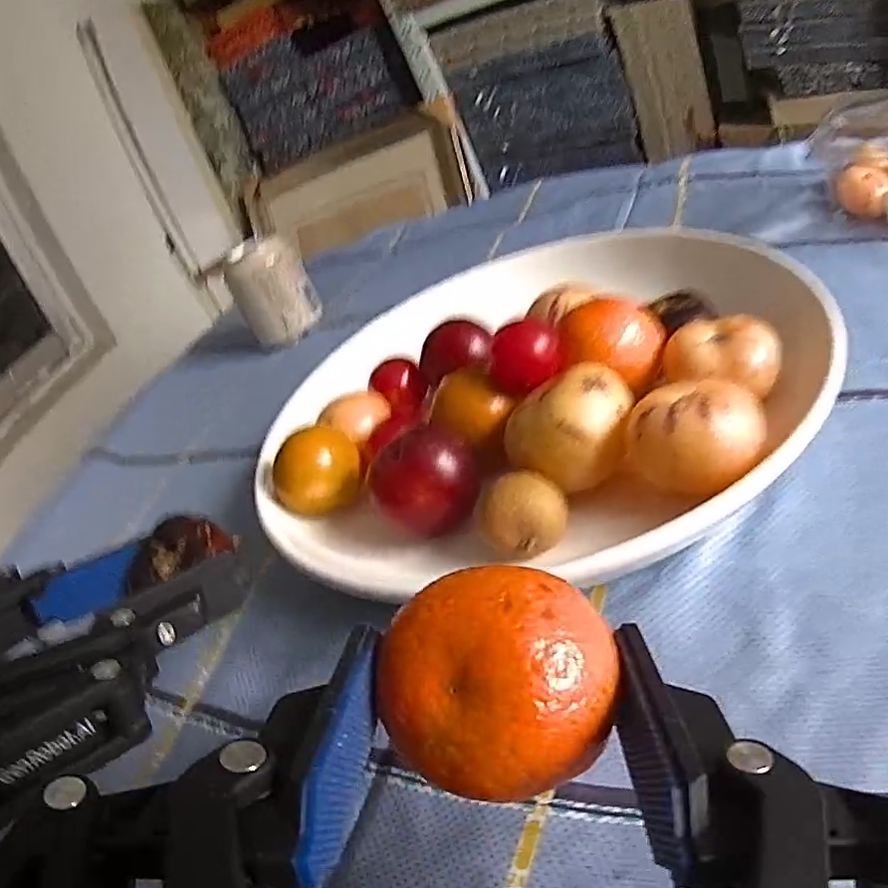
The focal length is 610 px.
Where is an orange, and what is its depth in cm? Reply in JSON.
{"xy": [500, 662], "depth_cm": 9.8}
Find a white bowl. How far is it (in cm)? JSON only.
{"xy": [638, 258], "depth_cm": 31.5}
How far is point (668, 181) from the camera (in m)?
0.473
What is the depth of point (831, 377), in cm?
17.4
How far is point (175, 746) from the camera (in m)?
0.204
